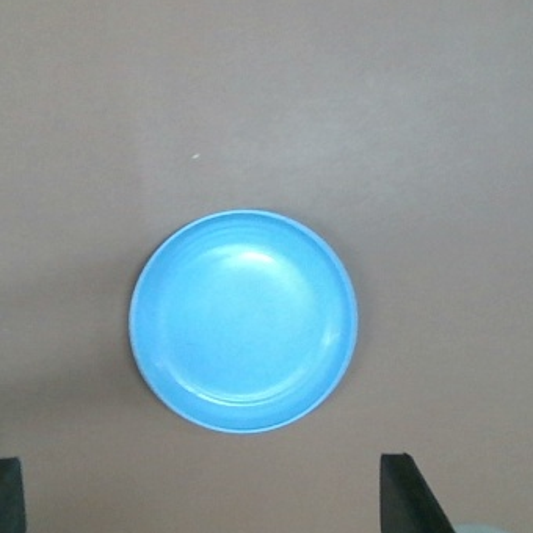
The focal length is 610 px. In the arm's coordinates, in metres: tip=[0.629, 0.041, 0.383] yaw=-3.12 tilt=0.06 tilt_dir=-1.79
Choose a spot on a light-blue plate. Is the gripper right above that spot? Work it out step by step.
Light-blue plate: at (243, 306)
Spot straight below the gripper: (220, 288)
Error right in the picture ~ 0.021 m
Error up in the picture ~ -0.016 m
Picture right, in the arm's axes = (cos(yaw), sin(yaw)) = (cos(-3.12), sin(-3.12)) = (-1.000, -0.022)
Picture up, in the arm's axes = (-sin(yaw), cos(yaw)) = (0.022, -1.000)
Move = error right * picture right + error up * picture up = 0.021 * (-1.000, -0.022) + (-0.016) * (0.022, -1.000) = (-0.021, 0.016) m
Target = tip + move = (0.629, 0.041) + (-0.021, 0.016) = (0.608, 0.057) m
Length of the move = sqrt((-0.021)**2 + 0.016**2) = 0.026 m
Lined up (within 0.02 m)? 0.026 >= 0.02, so no
